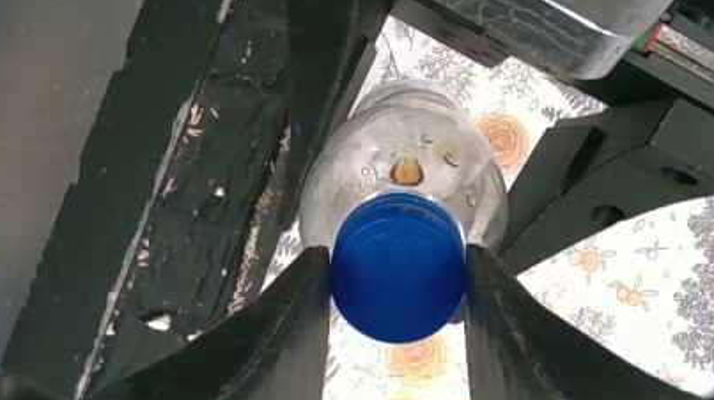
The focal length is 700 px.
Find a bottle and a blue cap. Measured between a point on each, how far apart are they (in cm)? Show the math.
Bottle: at (381, 204), depth ≈ 15.7 cm
Blue cap: at (397, 269), depth ≈ 14.8 cm
Offset in the image plane ≈ 1.4 cm
Depth offset = 15.7 - 14.8 = 0.9 cm
Total distance = sqrt(offset in the image plane^2 + depth offset^2) = sqrt(1.4^2 + 0.9^2) = 1.7 cm
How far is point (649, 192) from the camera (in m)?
0.161
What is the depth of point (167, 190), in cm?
45.9
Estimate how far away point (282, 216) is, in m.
0.228
